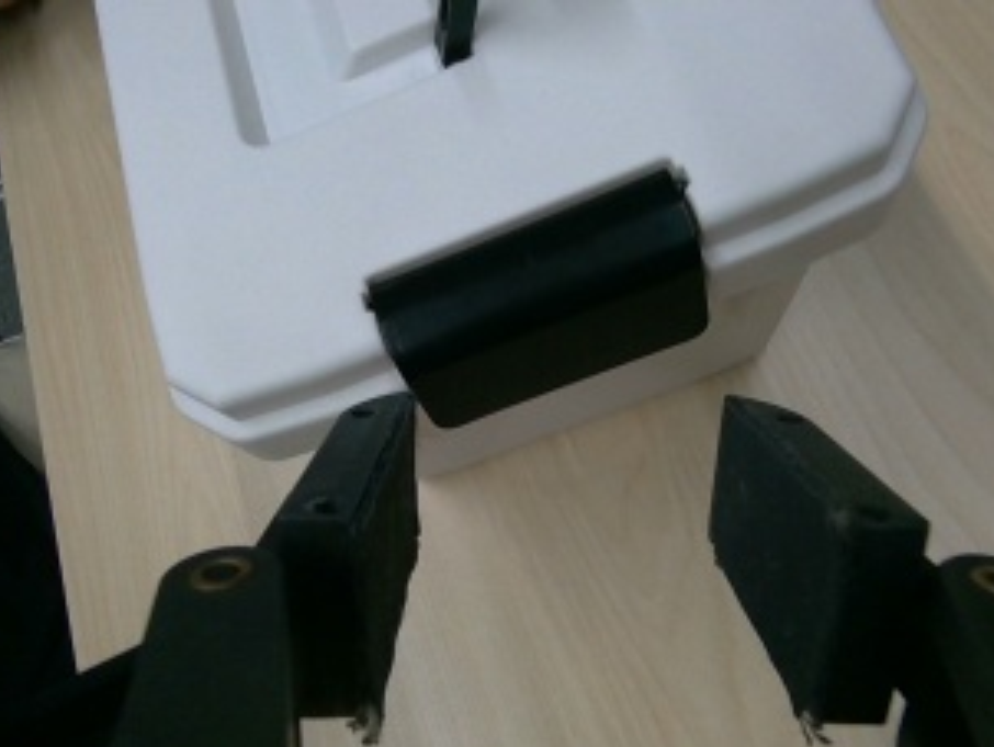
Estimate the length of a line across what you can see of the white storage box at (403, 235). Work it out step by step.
Actual span ≈ 16.8 cm
Endpoints: (136, 235), (860, 235)
Span in pixels = 860 - 136 = 724 px
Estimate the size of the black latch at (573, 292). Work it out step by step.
Actual span ≈ 6.6 cm
Endpoints: (394, 360), (699, 245)
Span in pixels = sqrt((699 - 394)^2 + (360 - 245)^2) = 326 px
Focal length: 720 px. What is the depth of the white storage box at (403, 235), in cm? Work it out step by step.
Depth = focal length * actual span / span in pixels = 720 * 16.8 / 724 = 16.7 cm
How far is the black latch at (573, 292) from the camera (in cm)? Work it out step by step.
Depth = focal length * actual span / span in pixels = 720 * 6.6 / 326 = 14.6 cm
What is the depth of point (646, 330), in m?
0.157
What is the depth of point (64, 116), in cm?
38.8
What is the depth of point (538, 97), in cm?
15.8
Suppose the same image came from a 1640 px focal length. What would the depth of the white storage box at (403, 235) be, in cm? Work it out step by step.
Depth = focal length * actual span / span in pixels = 1640 * 16.8 / 724 = 38.1 cm
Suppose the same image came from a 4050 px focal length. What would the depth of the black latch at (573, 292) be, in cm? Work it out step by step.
Depth = focal length * actual span / span in pixels = 4050 * 6.6 / 326 = 82.0 cm
